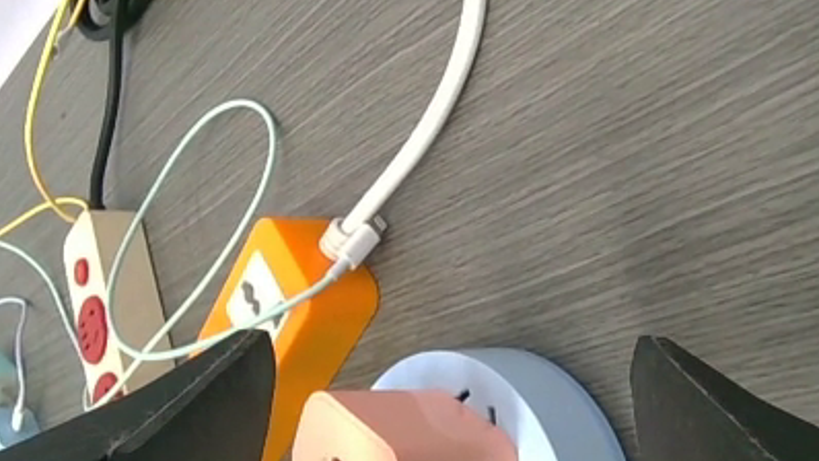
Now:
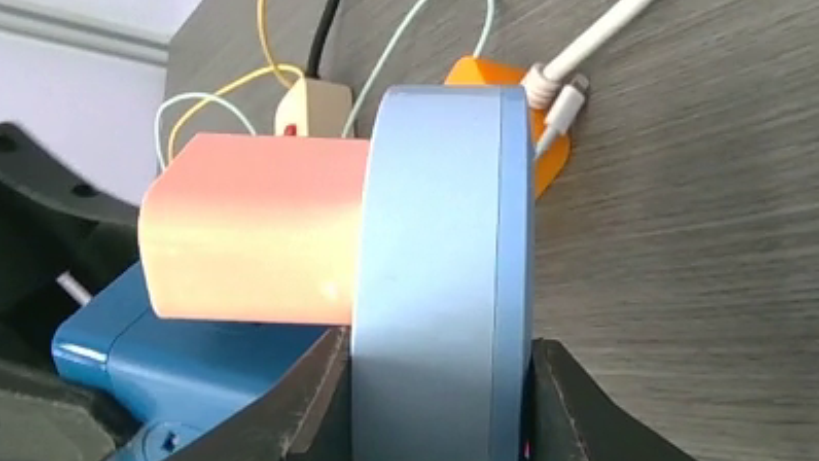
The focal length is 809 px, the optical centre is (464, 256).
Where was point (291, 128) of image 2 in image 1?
[81, 263]
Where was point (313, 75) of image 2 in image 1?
[98, 206]
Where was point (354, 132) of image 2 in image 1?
[149, 257]
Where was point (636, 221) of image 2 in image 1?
[428, 304]
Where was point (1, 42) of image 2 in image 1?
out of view
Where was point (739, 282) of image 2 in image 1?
[524, 345]
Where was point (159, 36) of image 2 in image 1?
out of view
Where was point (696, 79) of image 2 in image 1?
[456, 170]
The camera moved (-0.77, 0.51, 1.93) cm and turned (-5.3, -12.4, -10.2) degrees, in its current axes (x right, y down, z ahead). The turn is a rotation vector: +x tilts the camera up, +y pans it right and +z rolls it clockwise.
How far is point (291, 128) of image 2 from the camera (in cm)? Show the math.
Same point in image 1: (81, 263)
Lens distortion: small
With the camera's turn undone = (81, 263) rotated by (5.3, 12.4, 10.2) degrees = (286, 142)
Shift in y = 142 − 128 = 14 px
Pixels from centre = 142 − 256 = -114 px
Depth = (focal length × move down − pixels from centre × move ahead) / shift = (809 × 0.51 − (-114) × 1.93) / 14 = (412.59 − (-220.02)) / 14 = 632.61 / 14 = 45.2 cm
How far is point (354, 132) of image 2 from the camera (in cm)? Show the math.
Same point in image 1: (149, 257)
Lens distortion: small
With the camera's turn undone = (149, 257) rotated by (5.3, 12.4, 10.2) degrees = (346, 146)
Shift in y = 146 − 132 = 14 px
Pixels from centre = 146 − 256 = -110 px
Depth = (focal length × move down − pixels from centre × move ahead) / shift = (809 × 0.51 − (-110) × 1.93) / 14 = (412.59 − (-212.3)) / 14 = 624.89 / 14 = 44.6 cm
